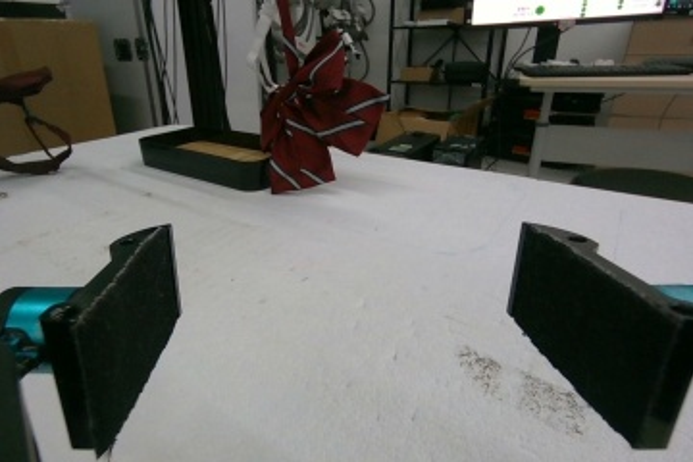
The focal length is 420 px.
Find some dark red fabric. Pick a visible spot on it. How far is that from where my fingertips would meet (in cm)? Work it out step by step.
Where the fingertips would meet: pixel (333, 262), depth ≈ 11.2 cm
Dark red fabric: pixel (322, 112), depth ≈ 37.9 cm
Forward = object depth - fingertip depth = 37.9 - 11.2 = 26.7 cm
Right of the fingertips ≈ 1.2 cm
Down from the fingertips ≈ -11.6 cm
Straight-line distance = sqrt(forward^2 + right^2 + down^2) = sqrt(26.7^2 + 1.2^2 + (-11.6)^2) = 29.1 cm
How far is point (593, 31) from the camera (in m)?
2.331
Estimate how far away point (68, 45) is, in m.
1.781
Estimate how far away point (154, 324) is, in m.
0.092
